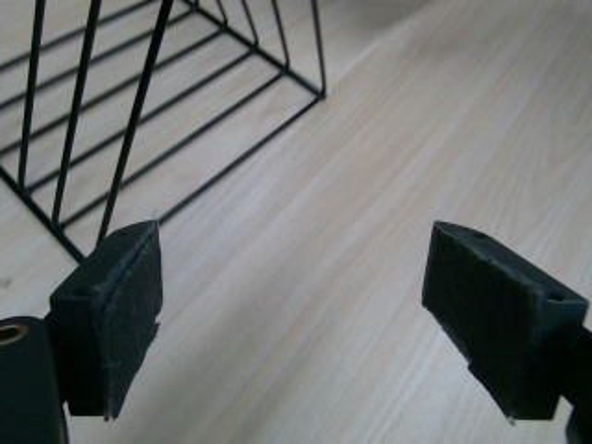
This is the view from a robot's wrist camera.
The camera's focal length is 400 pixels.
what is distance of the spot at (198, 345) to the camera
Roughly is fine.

19 cm.

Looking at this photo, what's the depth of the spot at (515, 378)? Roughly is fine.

7 cm.

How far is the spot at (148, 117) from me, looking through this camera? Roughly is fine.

25 cm.

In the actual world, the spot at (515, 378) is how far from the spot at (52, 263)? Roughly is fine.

20 cm.

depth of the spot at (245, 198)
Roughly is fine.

24 cm.

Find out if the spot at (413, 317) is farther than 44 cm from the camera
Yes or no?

No.

